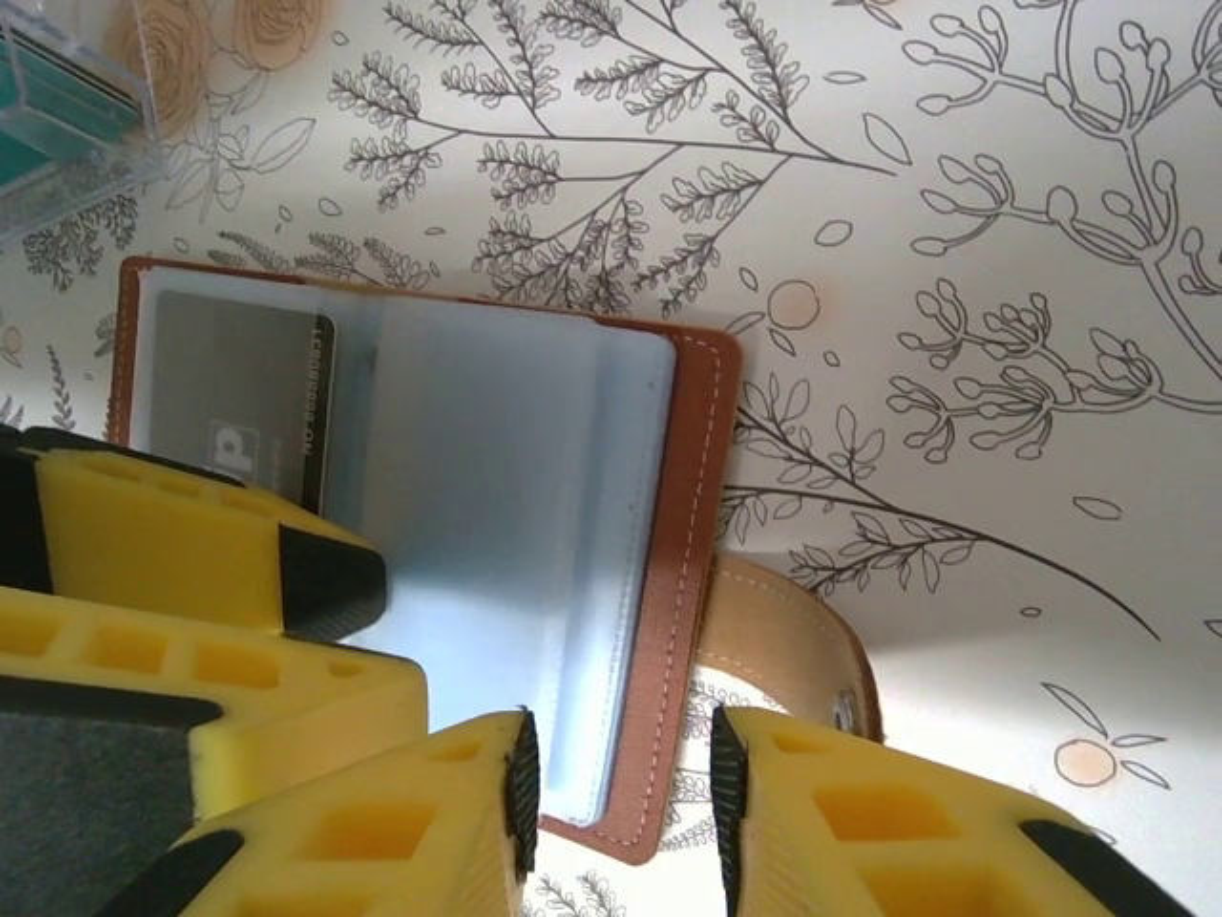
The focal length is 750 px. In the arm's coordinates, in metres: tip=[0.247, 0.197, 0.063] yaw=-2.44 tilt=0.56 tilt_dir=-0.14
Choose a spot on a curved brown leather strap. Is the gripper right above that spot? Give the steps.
Curved brown leather strap: pixel (770, 635)
Going straight down, the gripper lands at: (724, 641)
Offset right in the image ≈ 0.008 m
Offset up in the image ≈ 0.002 m
Image right, in the arm's axes = (cos(yaw), sin(yaw)) = (cos(-2.44), sin(-2.44)) = (-0.764, -0.645)
Image up, in the arm's axes = (-sin(yaw), cos(yaw)) = (0.645, -0.764)
Move = offset right × image right + offset up × image up = 0.008 × (-0.764, -0.645) + 0.002 × (0.645, -0.764) = (-0.005, -0.007) m
Target = tip + move = (0.247, 0.197) + (-0.005, -0.007) = (0.242, 0.190) m
Distance to move = √((-0.005)² + (-0.007)²) = 0.009 m
Lined up (within 0.02 m)? 0.009 < 0.02, so yes
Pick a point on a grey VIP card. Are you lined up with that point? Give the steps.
Grey VIP card: pixel (239, 405)
Going straight down, the gripper lands at: (724, 641)
Offset right in the image ≈ -0.108 m
Offset up in the image ≈ 0.048 m
Image right, in the arm's axes = (cos(yaw), sin(yaw)) = (cos(-2.44), sin(-2.44)) = (-0.764, -0.645)
Image up, in the arm's axes = (-sin(yaw), cos(yaw)) = (0.645, -0.764)
Move = offset right × image right + offset up × image up = -0.108 × (-0.764, -0.645) + 0.048 × (0.645, -0.764) = (0.113, 0.033) m
Target = tip + move = (0.247, 0.197) + (0.113, 0.033) = (0.360, 0.230) m
Distance to move = √(0.113² + 0.033²) = 0.118 m
Lined up (within 0.02 m)? 0.118 ≥ 0.02, so no
